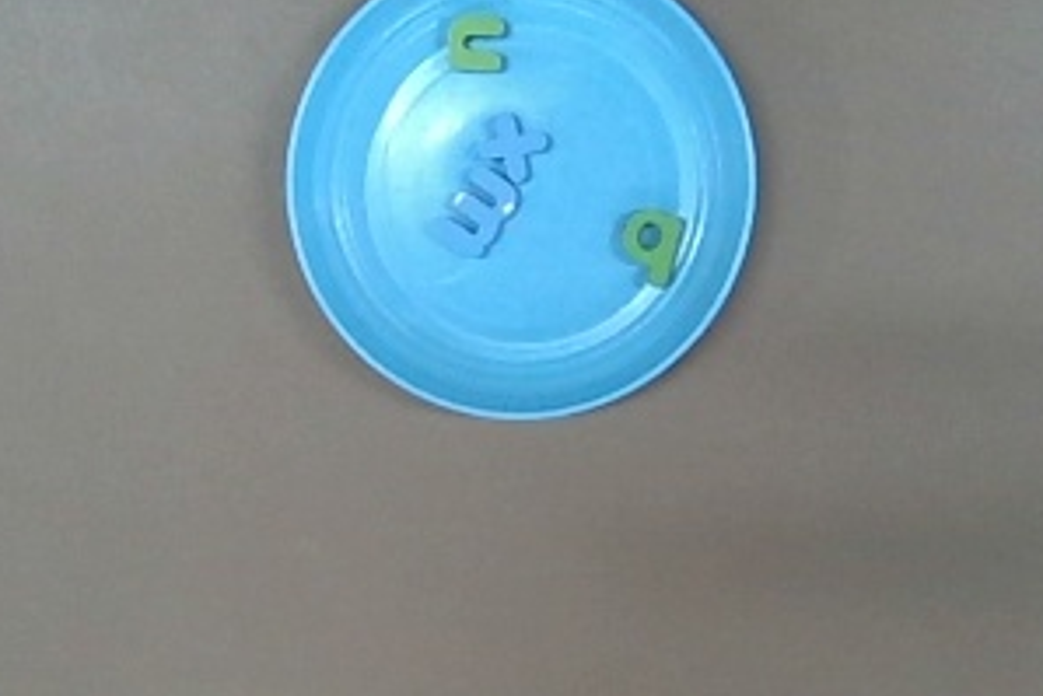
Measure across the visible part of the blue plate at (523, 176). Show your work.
Real size ≈ 19.8 cm
Edges: (288, 181), (754, 181)
Size in the image = 754 − 288 = 466 px
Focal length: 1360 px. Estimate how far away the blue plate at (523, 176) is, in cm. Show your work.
Distance = focal length × real size ÷ size in the image = 1360 × 19.8 ÷ 466 = 57.8 cm
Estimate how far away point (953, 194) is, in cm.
59.4
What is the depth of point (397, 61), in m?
0.582
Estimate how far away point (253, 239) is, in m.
0.609
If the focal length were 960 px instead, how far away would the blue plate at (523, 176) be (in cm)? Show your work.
Distance = focal length × real size ÷ size in the image = 960 × 19.8 ÷ 466 = 40.8 cm
